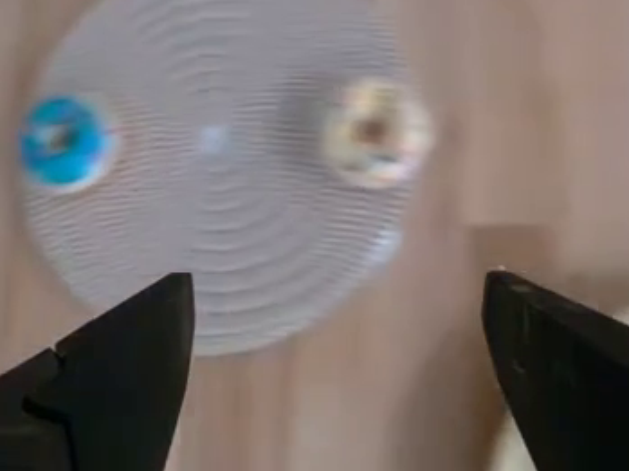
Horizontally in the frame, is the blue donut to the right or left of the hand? left
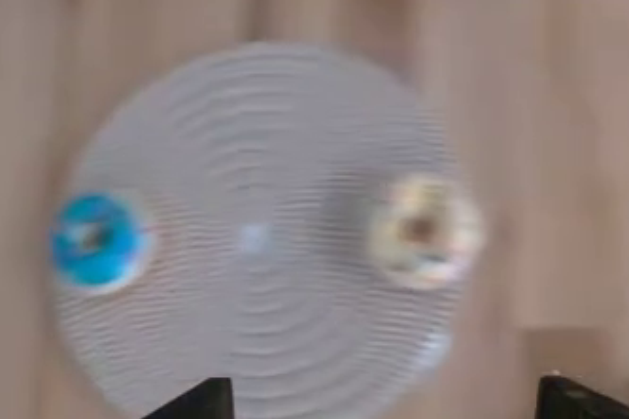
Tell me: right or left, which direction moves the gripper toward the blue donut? left
